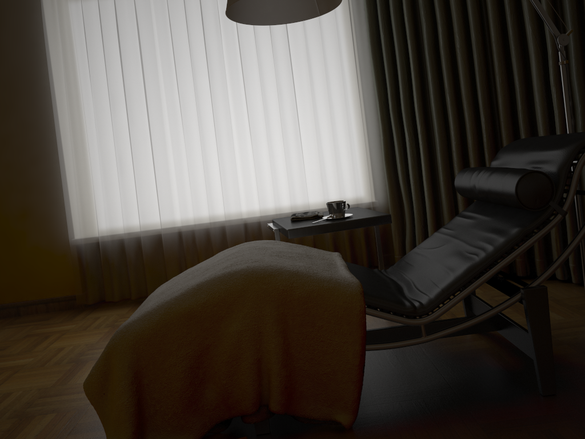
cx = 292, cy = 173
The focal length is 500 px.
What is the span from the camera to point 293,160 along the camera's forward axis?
3386 mm

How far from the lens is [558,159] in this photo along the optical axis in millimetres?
1630

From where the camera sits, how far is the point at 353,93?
341 cm

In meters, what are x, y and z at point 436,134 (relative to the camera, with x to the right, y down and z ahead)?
(0.86, -0.24, 3.01)

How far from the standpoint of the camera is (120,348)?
1538 mm

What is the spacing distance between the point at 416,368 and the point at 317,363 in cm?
53

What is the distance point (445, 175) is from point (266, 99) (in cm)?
125

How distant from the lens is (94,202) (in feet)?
11.2

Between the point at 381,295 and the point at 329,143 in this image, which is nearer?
the point at 381,295

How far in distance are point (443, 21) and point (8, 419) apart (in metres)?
2.84

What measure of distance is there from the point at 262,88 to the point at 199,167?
0.67 m

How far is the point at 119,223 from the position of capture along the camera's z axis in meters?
3.39

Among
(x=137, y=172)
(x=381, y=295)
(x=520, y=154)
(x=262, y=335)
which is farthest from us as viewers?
(x=137, y=172)

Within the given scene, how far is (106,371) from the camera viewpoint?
155cm

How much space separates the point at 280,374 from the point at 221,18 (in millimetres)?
2517

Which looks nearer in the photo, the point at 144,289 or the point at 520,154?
the point at 520,154

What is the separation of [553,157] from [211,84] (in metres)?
2.25

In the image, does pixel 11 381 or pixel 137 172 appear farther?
pixel 137 172

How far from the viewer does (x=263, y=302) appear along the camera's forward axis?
5.04ft

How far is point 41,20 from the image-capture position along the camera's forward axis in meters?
3.41

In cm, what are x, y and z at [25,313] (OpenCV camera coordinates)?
(-182, 95, 344)

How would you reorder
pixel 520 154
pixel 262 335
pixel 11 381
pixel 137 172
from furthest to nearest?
pixel 137 172 → pixel 11 381 → pixel 520 154 → pixel 262 335

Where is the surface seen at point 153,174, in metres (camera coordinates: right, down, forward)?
(-0.94, 0.00, 3.39)
